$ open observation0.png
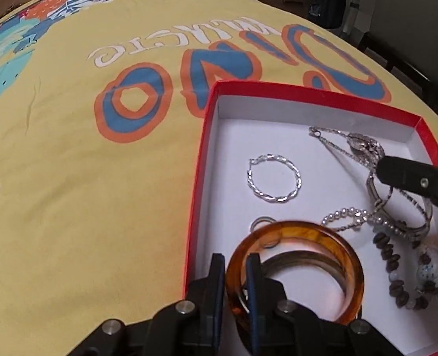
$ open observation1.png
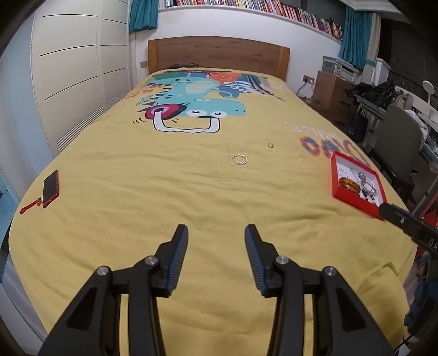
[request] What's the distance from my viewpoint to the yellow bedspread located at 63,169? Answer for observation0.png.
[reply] Approximately 17 cm.
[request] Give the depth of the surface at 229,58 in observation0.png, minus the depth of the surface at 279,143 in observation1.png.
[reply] -25 cm.
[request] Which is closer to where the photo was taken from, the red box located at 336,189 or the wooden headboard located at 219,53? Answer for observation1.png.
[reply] The red box.
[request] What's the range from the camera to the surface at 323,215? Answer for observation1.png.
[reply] Approximately 31 cm.
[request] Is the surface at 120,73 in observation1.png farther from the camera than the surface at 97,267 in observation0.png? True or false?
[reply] True.
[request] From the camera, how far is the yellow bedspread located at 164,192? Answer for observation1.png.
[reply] Approximately 34 cm.
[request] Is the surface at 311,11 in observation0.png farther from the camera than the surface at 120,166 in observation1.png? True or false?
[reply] True.
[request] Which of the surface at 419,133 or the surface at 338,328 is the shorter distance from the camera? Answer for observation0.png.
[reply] The surface at 338,328.
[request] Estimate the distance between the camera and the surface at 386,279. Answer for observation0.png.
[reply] Approximately 12 cm.
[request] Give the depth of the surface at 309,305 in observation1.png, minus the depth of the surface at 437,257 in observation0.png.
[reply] 6 cm.
